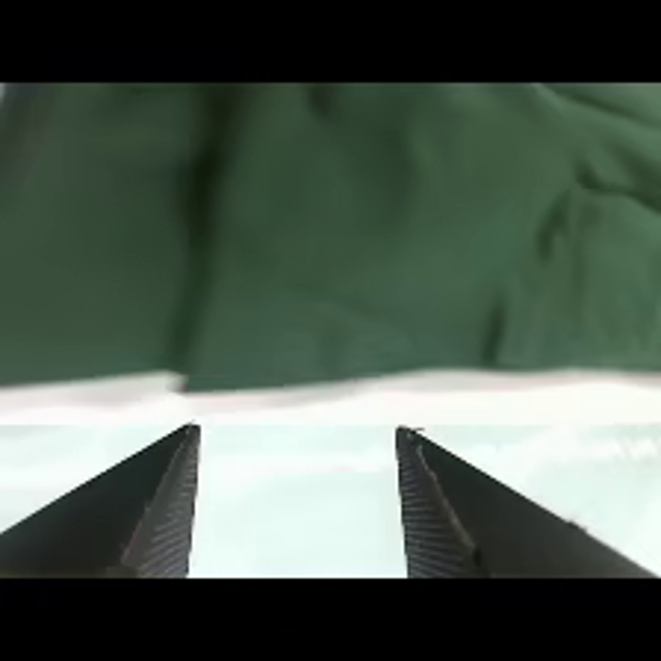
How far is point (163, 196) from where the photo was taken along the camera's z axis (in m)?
0.245

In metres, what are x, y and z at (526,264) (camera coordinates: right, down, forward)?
(0.108, -0.038, 0.349)

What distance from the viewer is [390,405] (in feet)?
1.056

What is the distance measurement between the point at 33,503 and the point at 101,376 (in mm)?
49

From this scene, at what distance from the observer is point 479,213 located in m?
0.320

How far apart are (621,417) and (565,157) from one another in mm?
164

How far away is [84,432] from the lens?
0.810 ft

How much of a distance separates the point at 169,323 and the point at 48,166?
6.6 cm

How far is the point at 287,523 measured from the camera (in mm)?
304

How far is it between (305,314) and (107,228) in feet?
0.284

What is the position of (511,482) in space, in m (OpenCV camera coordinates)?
(0.108, 0.075, 0.377)

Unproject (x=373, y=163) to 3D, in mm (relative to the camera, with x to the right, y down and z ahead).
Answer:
(27, -73, 289)

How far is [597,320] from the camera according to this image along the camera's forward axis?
15.20 inches

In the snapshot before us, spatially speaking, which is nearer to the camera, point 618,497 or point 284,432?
point 284,432

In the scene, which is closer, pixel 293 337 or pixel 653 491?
pixel 293 337

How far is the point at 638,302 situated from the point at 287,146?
9.55 inches

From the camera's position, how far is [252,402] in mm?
283

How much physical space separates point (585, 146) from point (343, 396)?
0.178m

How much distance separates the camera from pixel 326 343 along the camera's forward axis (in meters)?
0.295

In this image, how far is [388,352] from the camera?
12.39 inches

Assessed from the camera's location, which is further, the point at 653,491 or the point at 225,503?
the point at 653,491
